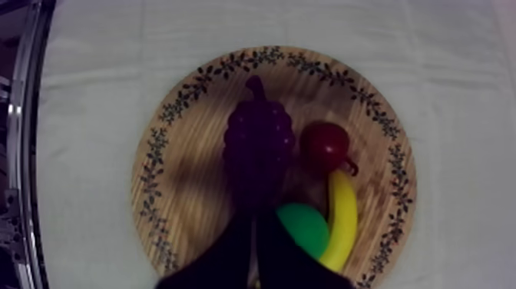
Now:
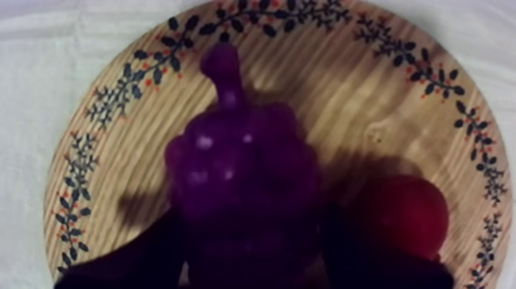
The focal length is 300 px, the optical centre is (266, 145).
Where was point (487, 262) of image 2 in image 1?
[402, 176]
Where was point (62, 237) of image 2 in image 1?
[144, 190]
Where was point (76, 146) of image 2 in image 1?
[154, 135]
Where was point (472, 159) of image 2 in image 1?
[368, 115]
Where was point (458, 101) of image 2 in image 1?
[350, 86]
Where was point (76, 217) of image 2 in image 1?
[154, 175]
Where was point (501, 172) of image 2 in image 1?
[391, 120]
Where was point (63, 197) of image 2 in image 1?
[146, 165]
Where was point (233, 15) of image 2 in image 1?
[228, 63]
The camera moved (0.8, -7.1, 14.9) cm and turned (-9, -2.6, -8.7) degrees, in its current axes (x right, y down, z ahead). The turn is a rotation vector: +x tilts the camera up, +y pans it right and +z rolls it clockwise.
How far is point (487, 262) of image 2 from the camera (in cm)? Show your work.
Same point in image 1: (402, 176)
Lens distortion: too large to triangulate
Depth by eye ≈ 15.4 cm
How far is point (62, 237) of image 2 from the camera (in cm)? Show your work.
Same point in image 1: (144, 190)
Lens distortion: too large to triangulate
Depth by eye ≈ 13.8 cm
